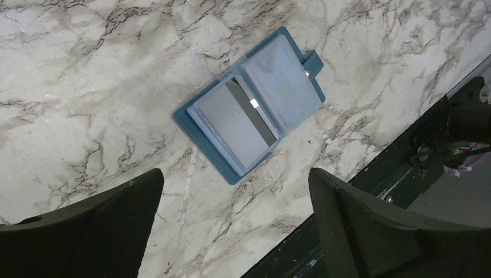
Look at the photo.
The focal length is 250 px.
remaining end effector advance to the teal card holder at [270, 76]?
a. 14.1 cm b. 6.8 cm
a.

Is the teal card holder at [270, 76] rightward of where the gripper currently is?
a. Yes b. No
a.

